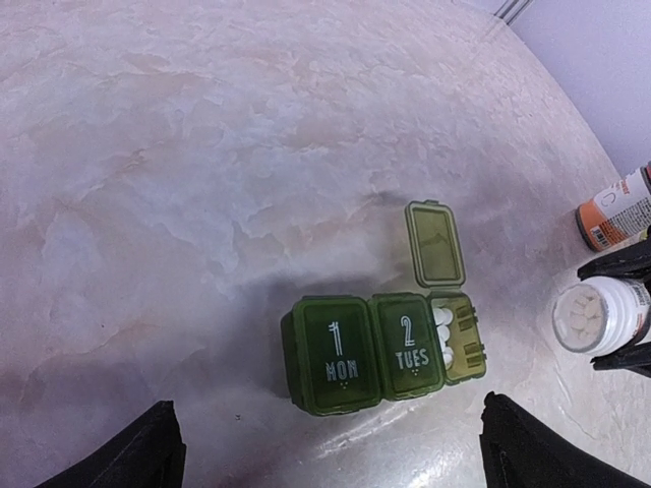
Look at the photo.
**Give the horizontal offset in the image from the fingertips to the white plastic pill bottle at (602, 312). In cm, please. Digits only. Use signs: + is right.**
10

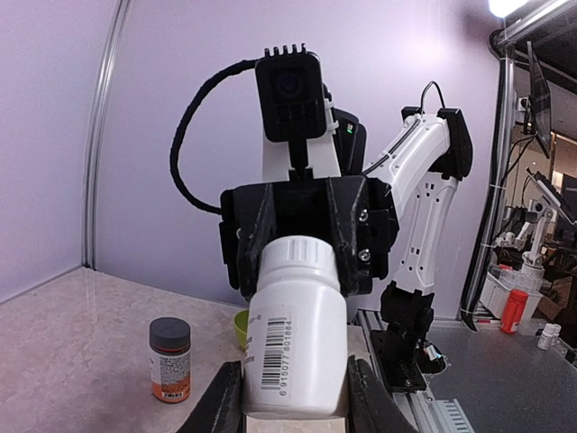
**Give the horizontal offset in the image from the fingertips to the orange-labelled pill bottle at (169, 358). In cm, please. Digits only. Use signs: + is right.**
-14

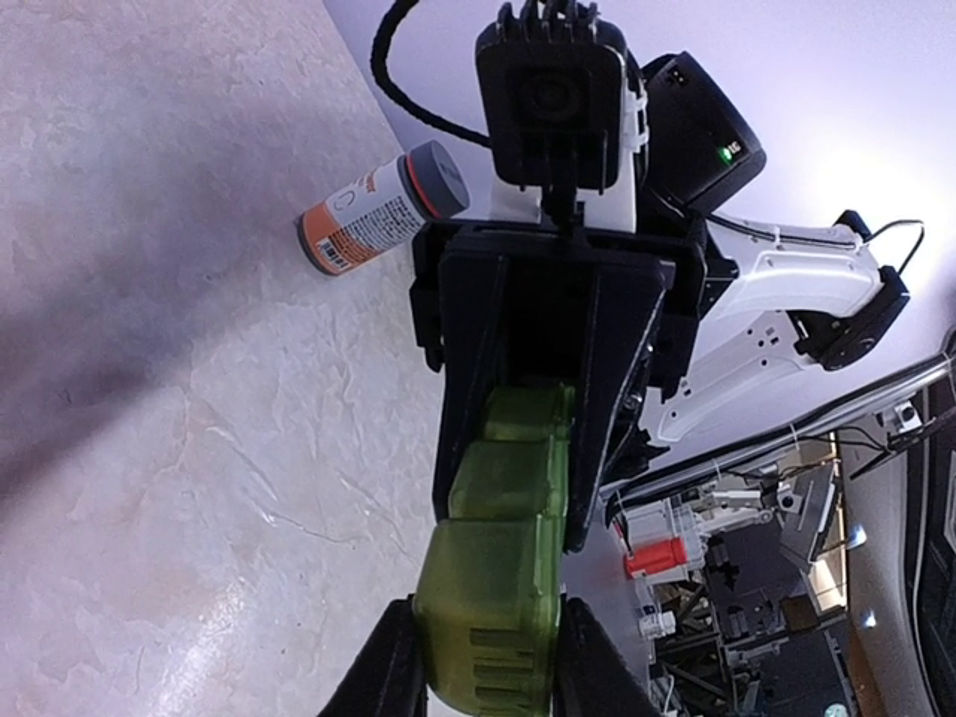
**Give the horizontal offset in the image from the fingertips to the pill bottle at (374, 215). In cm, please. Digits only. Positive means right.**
-7

